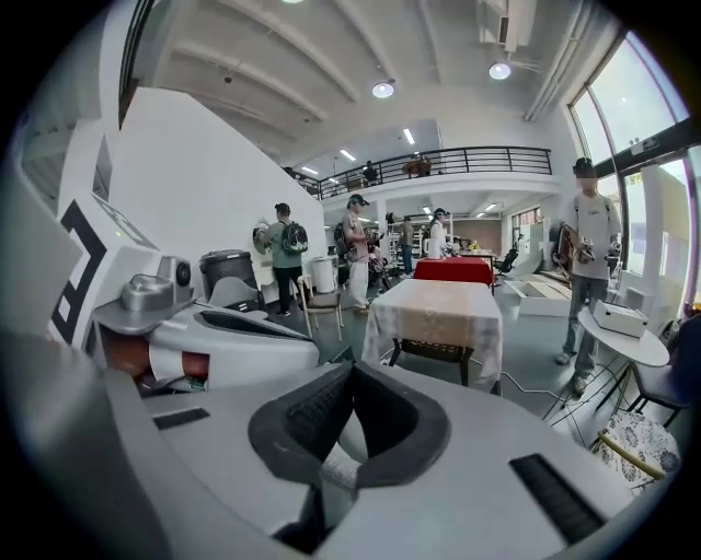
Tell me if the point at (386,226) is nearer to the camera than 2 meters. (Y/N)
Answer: N
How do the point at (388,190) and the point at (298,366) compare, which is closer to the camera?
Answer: the point at (298,366)
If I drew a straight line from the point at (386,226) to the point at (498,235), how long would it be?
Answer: 3.85 meters
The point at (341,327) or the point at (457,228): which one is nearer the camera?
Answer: the point at (341,327)
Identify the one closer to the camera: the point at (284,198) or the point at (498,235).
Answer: the point at (284,198)
